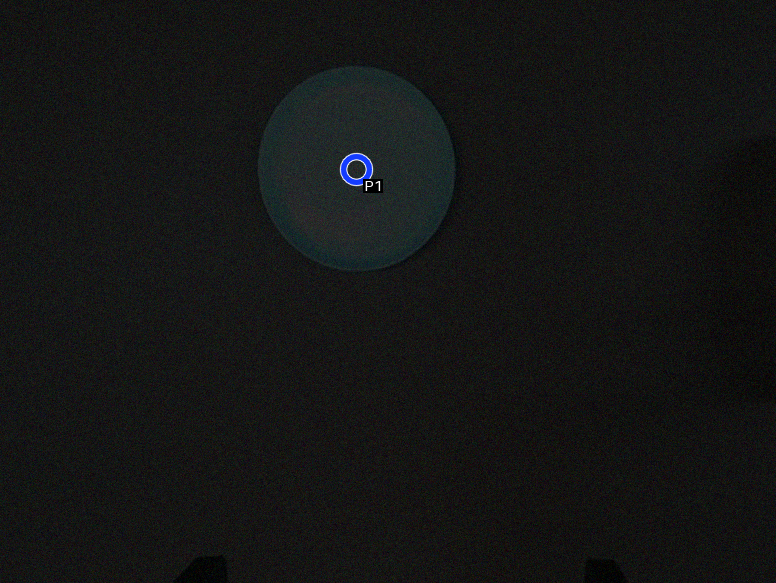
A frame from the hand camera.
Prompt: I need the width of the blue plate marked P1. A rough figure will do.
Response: 0.19 m or so.

